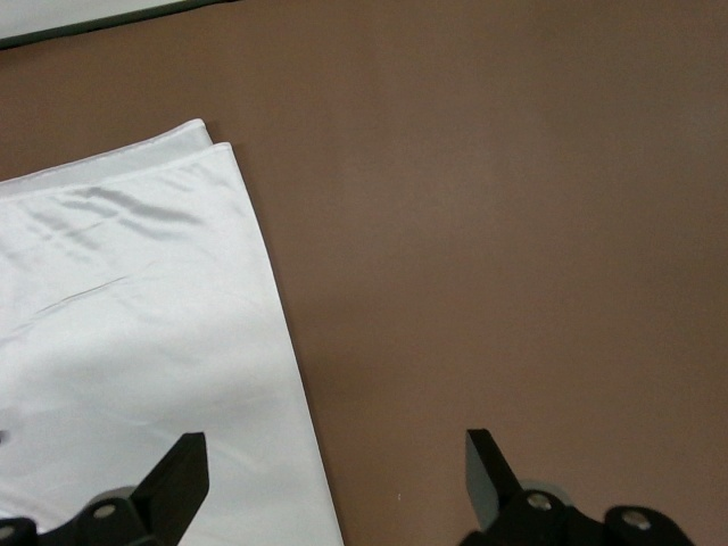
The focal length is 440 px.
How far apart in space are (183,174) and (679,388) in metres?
0.746

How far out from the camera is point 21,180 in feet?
1.889

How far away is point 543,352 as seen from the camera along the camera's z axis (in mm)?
610

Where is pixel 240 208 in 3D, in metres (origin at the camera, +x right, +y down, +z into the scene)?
(-0.167, -0.088, 0.584)

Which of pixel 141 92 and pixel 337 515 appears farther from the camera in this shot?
pixel 337 515

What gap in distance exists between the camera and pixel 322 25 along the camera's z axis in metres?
0.572

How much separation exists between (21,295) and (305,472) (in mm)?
455

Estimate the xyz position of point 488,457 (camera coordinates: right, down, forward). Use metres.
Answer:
(0.035, 0.052, 0.126)

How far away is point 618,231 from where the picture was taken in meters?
0.599

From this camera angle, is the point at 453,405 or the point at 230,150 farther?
the point at 453,405

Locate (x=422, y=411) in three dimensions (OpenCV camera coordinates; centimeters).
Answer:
(7.8, 19.0, 61.3)

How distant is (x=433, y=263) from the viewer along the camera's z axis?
598 mm

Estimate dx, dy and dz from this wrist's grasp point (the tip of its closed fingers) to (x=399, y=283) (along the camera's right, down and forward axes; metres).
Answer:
(0.056, -0.048, 0.435)

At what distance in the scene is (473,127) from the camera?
0.585 meters

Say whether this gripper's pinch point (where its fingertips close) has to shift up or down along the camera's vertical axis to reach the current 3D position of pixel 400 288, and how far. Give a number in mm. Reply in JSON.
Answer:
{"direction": "up", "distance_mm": 41}

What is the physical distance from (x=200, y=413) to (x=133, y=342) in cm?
13.3

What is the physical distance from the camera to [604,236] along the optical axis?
599 mm

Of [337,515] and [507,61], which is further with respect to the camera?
[337,515]

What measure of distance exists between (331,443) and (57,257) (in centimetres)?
44.8

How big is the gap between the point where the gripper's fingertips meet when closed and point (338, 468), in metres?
0.502

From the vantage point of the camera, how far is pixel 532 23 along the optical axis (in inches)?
22.66

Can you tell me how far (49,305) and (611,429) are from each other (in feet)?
2.615

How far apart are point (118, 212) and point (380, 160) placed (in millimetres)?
355

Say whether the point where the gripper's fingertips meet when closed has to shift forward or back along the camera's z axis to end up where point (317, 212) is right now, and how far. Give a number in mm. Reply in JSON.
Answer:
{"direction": "forward", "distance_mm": 426}

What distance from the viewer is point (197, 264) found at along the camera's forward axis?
59.0 cm
